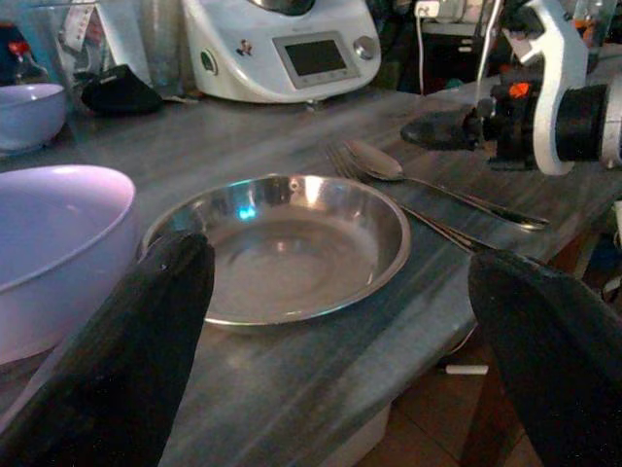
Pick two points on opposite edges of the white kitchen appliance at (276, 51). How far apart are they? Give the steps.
Actual size ≈ 29.1 cm
Edge pixels: (190, 51), (379, 51)
Size in pixels = 379 - 190 = 189 px
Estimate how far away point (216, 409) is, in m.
0.17
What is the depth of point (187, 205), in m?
0.26
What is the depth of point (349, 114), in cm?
54.0
